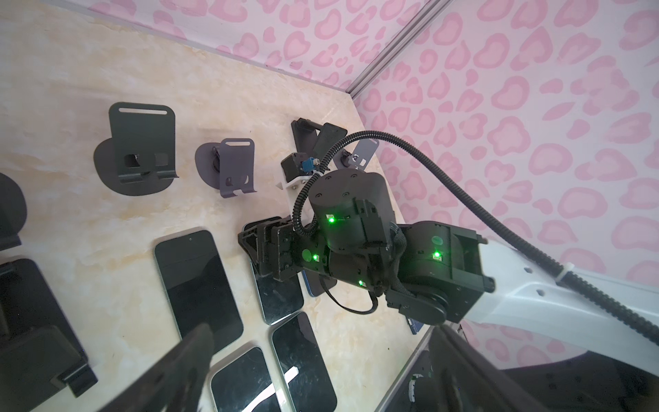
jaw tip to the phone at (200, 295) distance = 10 in
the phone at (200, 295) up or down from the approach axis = down
